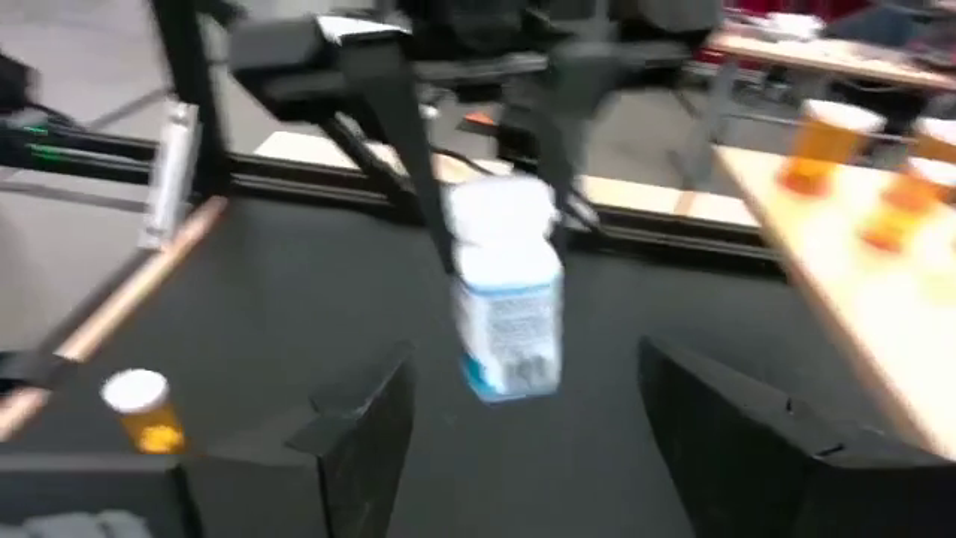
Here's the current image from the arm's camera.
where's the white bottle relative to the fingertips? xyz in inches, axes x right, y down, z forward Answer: -0.1, -1.6, 2.6
